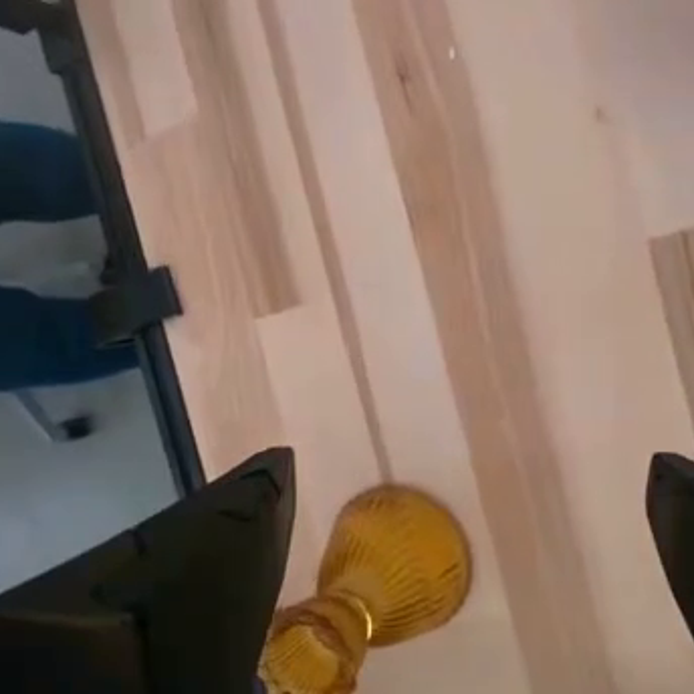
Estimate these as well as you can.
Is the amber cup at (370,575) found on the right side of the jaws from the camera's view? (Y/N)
N
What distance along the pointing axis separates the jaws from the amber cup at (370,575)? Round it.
~12 centimeters
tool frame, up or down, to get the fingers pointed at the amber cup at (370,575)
down
